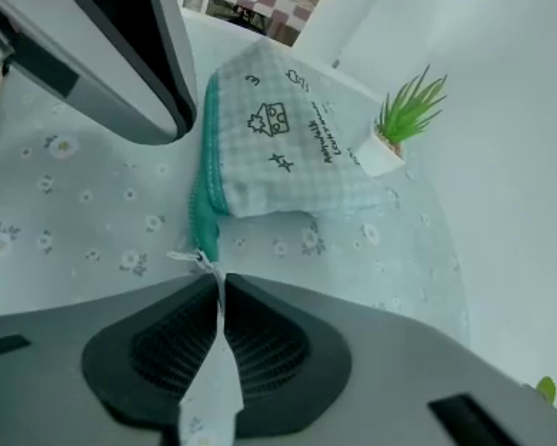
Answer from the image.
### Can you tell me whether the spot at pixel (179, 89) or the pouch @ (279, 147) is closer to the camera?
the spot at pixel (179, 89)

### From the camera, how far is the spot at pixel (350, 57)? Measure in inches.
~17.2 in

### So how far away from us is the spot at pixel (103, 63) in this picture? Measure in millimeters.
~44 mm

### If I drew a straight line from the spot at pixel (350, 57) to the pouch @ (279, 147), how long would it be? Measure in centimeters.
~48.9 cm

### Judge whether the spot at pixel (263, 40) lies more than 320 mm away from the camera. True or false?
false

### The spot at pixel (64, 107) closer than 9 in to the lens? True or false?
true

